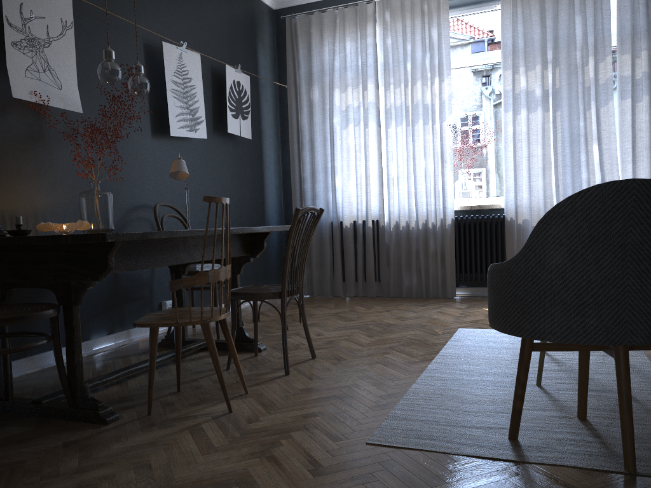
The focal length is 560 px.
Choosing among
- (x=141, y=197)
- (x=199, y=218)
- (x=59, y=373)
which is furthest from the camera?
(x=199, y=218)

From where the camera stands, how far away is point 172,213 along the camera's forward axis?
398 cm

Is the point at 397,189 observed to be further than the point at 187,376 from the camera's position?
Yes

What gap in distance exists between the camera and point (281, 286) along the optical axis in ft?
9.10

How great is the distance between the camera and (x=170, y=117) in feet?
13.3

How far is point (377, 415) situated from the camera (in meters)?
2.10

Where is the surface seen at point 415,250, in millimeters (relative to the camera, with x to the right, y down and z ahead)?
(831, -27, 5207)

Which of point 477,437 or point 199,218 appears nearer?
point 477,437

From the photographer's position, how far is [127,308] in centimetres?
373

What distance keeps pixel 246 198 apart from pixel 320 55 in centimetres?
158

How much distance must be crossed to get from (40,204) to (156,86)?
137cm

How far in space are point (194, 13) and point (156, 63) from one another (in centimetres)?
73

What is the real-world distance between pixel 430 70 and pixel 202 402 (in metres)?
3.83

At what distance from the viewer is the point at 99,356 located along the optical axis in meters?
3.32

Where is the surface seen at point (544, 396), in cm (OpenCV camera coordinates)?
(87, 57, 224)

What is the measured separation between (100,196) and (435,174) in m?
2.99

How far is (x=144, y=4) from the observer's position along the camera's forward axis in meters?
3.95

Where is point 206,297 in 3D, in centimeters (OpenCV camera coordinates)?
(-97, 36, 458)

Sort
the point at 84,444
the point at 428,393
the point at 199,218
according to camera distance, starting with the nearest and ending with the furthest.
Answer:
the point at 84,444
the point at 428,393
the point at 199,218

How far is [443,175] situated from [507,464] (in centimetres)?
370

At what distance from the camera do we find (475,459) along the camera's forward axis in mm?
1688

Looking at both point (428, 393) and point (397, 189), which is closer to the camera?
point (428, 393)

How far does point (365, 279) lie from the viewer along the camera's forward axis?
5461 mm
